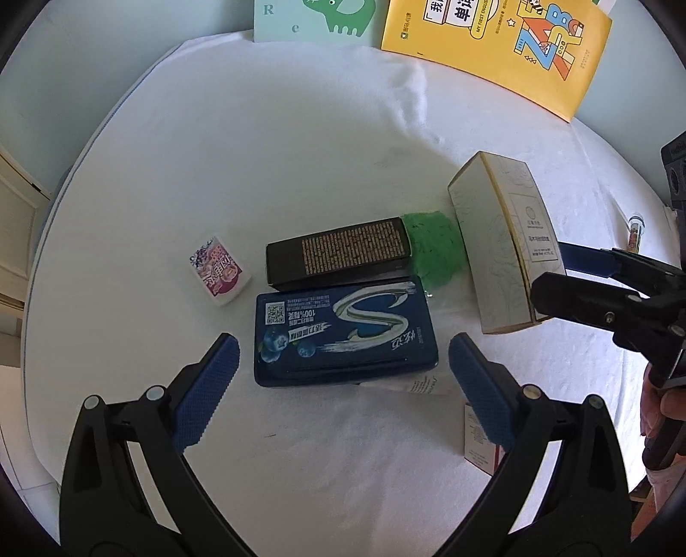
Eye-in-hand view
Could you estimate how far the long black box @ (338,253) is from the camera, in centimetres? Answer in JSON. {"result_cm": 14.1}
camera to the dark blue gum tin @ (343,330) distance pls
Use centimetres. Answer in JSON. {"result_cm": 12.7}
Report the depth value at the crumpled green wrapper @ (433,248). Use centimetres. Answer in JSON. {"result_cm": 15.8}
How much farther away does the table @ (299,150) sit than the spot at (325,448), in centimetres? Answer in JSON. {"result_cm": 5.9}
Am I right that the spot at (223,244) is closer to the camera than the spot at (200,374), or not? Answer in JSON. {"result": false}
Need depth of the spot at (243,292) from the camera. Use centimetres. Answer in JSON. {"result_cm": 15.7}
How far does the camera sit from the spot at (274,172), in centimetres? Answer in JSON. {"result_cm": 18.4}
